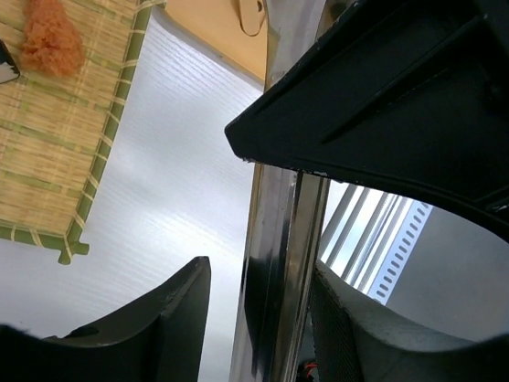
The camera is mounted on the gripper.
Which way is the food at [52, 46] from the gripper, left or right?
left
The food at [52, 46] — how far ahead of the fingertips along the approach axis?
152 mm
